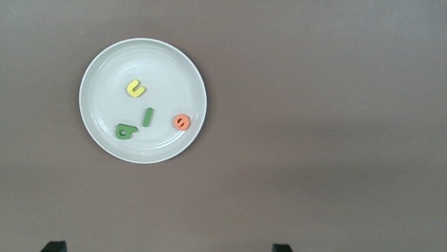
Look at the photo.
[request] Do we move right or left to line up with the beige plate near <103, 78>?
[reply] For the beige plate near <103, 78>, it's left.
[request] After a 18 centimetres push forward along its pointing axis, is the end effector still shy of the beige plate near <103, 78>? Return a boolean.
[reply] True
